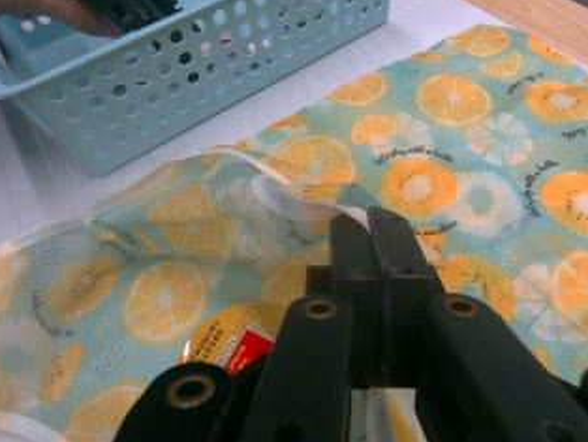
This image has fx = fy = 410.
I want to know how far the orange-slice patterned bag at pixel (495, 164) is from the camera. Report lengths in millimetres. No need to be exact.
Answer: 245
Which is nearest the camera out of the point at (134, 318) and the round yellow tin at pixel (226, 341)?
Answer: round yellow tin at pixel (226, 341)
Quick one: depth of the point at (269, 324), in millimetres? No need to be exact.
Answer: 190
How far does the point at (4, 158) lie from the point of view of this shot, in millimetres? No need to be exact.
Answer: 318
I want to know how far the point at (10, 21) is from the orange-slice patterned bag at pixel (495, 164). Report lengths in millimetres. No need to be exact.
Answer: 409
